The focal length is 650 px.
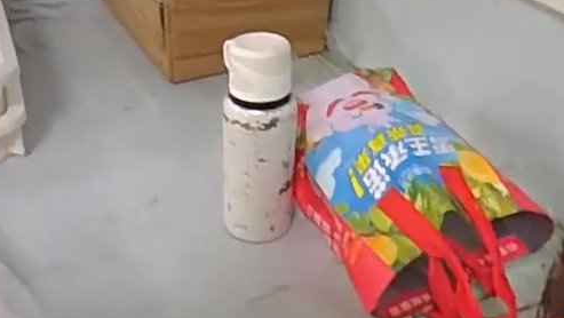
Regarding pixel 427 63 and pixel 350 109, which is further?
pixel 427 63

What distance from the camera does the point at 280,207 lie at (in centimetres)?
71.7

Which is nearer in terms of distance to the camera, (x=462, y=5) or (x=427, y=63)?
(x=462, y=5)

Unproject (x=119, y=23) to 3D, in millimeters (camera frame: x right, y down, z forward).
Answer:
(-303, -253, 1203)

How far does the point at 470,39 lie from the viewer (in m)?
0.842

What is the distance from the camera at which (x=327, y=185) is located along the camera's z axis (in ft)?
2.197

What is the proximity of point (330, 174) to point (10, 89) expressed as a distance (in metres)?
0.457

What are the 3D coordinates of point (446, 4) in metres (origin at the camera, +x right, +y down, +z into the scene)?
(0.210, -0.198, 0.838)

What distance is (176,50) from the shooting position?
1.016 metres

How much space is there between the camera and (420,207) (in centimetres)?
59.6

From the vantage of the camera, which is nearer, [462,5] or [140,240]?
[140,240]

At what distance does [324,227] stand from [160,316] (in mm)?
198

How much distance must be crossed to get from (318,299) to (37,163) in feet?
1.402

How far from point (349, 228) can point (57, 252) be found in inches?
12.52

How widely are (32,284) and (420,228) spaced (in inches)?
15.07

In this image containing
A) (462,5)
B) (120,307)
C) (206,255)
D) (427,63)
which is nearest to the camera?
(120,307)

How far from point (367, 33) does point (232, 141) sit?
0.444 metres

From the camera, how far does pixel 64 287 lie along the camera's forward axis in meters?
0.657

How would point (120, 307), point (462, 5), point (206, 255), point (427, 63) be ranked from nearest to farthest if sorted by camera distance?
point (120, 307) → point (206, 255) → point (462, 5) → point (427, 63)

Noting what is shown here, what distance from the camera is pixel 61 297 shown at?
0.643m

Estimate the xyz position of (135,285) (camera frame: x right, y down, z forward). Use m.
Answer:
(-0.152, 0.131, 0.678)

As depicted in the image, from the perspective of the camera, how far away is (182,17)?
1004 mm

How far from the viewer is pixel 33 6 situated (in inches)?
48.98
